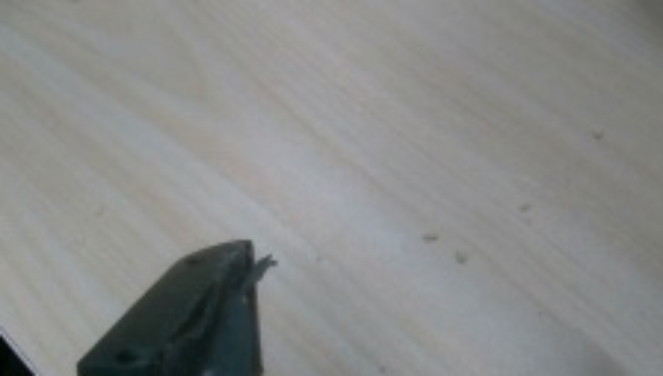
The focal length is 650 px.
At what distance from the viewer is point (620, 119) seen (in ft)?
0.464

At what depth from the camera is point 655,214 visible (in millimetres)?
129

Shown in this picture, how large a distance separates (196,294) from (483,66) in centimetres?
9.9

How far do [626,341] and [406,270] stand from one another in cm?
4.5

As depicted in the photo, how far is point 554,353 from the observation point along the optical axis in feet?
0.381

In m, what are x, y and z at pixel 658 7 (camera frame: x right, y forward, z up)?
(0.083, 0.158, 0.046)

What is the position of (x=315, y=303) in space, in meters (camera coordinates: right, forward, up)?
(-0.003, 0.127, -0.023)

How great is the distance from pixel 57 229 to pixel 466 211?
8.5 cm

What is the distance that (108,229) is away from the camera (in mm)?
140

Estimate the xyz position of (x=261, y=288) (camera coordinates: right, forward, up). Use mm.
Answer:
(-13, 129, -20)

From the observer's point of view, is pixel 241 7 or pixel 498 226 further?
pixel 241 7

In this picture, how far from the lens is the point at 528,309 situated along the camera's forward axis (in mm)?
121

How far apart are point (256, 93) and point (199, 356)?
0.089m

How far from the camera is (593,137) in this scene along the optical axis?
0.458ft

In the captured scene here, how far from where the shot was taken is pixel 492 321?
0.396 feet

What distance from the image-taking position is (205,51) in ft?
0.531

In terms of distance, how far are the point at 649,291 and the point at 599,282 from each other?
1.0cm

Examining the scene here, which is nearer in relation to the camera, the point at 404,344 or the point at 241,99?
the point at 404,344

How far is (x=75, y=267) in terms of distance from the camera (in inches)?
5.33

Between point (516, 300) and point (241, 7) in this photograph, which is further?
point (241, 7)

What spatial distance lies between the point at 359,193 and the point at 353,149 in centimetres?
1.1
